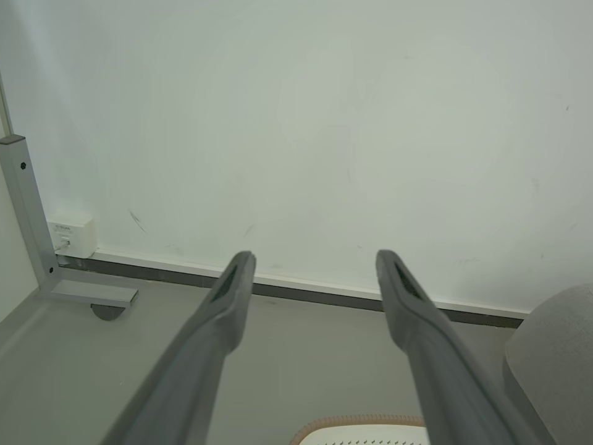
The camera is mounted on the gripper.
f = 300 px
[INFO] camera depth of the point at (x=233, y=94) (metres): 0.59
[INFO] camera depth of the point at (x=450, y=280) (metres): 0.79
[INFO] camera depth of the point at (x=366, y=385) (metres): 0.63
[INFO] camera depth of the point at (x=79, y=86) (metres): 0.60
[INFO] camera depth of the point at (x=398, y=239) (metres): 0.74
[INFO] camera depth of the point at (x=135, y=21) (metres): 0.54
